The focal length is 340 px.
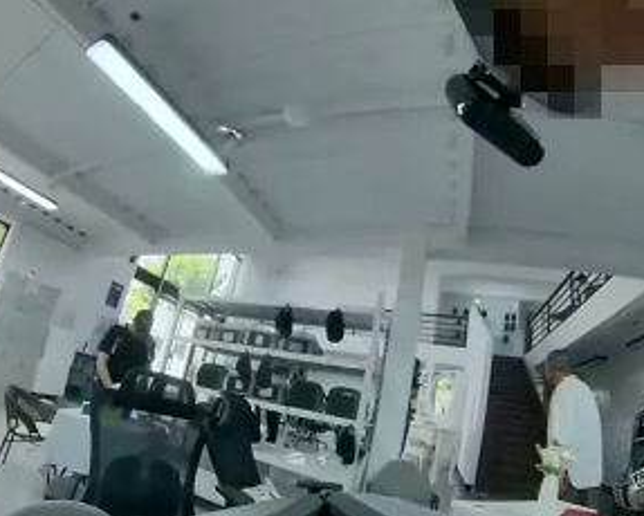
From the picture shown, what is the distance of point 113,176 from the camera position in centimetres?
328.0

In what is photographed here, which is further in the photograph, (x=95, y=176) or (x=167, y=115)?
(x=95, y=176)

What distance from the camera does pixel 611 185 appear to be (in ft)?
6.66

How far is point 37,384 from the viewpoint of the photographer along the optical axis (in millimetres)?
3965

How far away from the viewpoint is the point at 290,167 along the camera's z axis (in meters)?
2.82

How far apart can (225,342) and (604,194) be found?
11.120 ft

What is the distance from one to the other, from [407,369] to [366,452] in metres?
0.81

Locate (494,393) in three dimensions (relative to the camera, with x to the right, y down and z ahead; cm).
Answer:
(331.0, 249.5, 564.7)

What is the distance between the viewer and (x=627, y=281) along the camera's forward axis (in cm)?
310.2

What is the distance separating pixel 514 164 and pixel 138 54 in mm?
2594

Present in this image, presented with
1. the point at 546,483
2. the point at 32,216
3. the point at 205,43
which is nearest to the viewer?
the point at 546,483

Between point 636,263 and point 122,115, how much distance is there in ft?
14.91

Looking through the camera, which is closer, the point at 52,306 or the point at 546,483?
the point at 546,483

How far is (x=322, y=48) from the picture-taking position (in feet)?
5.86

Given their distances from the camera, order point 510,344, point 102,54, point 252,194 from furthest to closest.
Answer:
point 510,344 > point 252,194 > point 102,54

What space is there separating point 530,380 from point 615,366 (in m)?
1.73

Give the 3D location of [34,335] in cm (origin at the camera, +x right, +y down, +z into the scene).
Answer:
(-415.7, 95.2, 396.3)

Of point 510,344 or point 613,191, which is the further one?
point 510,344

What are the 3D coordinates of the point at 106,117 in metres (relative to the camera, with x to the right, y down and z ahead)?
(-1.740, -1.202, 2.497)

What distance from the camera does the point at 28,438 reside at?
5.780ft

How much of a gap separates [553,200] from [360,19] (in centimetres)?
194.4

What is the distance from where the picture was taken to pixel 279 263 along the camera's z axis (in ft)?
26.31

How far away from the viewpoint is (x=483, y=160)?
2.26m
